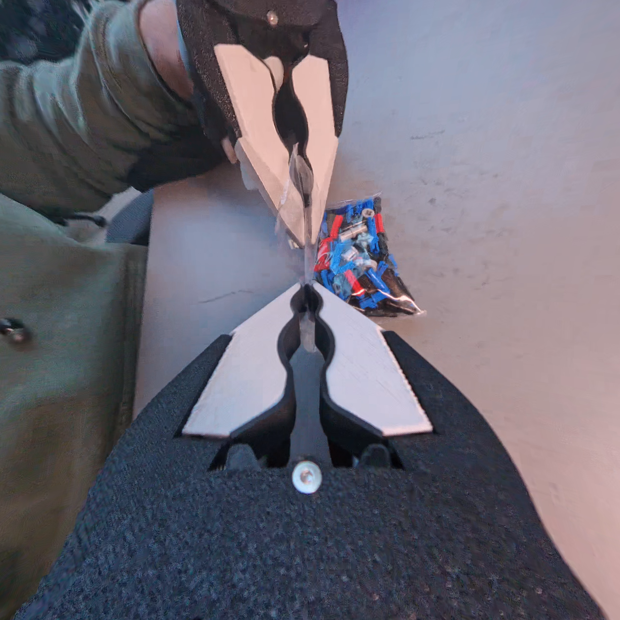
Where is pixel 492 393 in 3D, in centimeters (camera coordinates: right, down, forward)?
(8.4, 3.9, 12.0)

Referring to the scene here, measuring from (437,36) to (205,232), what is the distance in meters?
0.245

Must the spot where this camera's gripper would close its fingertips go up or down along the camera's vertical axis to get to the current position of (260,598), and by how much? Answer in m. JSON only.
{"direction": "down", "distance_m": 0.057}

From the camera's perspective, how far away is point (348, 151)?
20.2cm

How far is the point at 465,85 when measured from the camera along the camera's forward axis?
17.8cm

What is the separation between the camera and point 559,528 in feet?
0.324

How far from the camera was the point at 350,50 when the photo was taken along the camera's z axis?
238 millimetres

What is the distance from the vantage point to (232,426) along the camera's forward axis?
0.213 ft

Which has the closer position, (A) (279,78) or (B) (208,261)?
(A) (279,78)

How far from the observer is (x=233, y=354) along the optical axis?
8.6cm

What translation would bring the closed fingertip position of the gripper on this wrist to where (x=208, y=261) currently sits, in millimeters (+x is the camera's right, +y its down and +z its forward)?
(-89, -28, 76)

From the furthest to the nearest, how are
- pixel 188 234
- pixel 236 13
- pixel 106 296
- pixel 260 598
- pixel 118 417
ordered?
1. pixel 188 234
2. pixel 106 296
3. pixel 118 417
4. pixel 236 13
5. pixel 260 598

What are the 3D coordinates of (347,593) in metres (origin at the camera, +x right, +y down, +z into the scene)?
(0.006, 0.042, 0.038)

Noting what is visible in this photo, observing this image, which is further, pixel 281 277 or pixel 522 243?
pixel 281 277

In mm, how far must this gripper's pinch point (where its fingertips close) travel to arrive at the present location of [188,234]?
165

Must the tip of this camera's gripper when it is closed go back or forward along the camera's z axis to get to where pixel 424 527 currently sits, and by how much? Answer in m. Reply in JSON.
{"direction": "back", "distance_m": 0.108}

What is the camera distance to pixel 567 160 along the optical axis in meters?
0.138

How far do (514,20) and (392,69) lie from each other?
0.080 m

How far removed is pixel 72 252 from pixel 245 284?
0.521 feet

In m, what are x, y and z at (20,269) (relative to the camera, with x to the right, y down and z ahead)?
(-0.225, -0.031, 0.202)

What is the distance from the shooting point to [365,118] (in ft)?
0.674

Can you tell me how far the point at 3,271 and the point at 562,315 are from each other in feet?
1.170

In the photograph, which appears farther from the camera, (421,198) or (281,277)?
(281,277)

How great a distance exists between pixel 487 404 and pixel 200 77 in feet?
0.671

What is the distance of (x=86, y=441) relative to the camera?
18.8 cm

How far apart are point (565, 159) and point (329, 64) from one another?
139 millimetres

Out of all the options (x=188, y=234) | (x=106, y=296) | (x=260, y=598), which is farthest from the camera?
(x=188, y=234)
